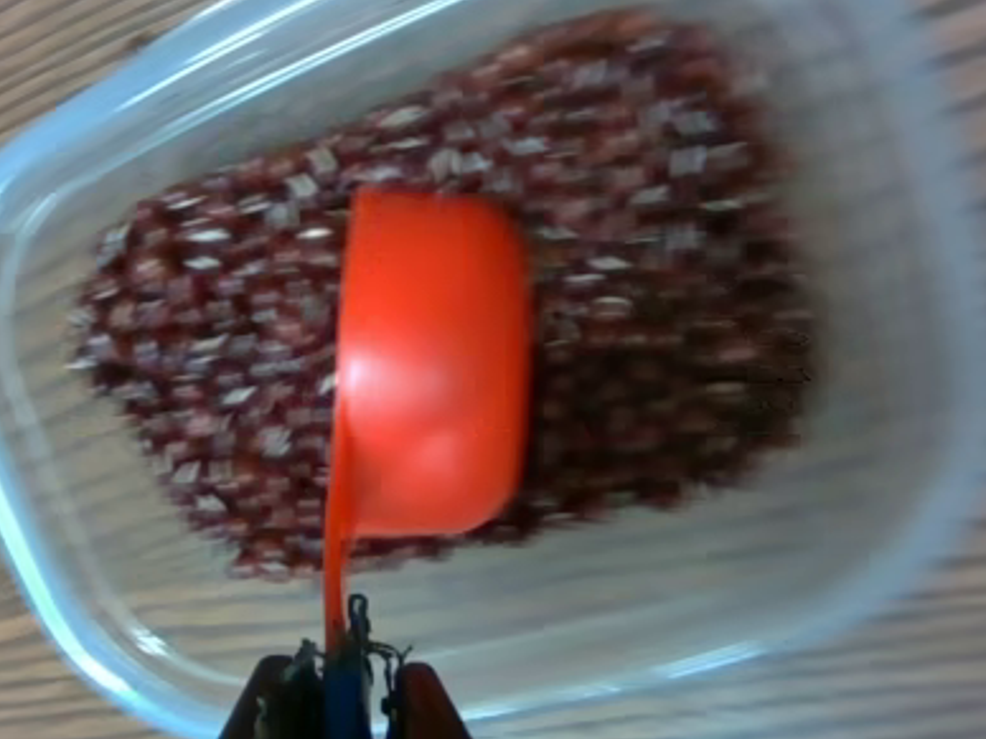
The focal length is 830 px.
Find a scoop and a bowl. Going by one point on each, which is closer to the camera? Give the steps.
Scoop: pixel (428, 430), depth ≈ 13.2 cm
Bowl: pixel (644, 598), depth ≈ 20.1 cm
Compare the depths: 13.2 < 20.1
Answer: scoop
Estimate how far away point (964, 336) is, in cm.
17.1
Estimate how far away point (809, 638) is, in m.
0.19
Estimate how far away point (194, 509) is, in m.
0.18
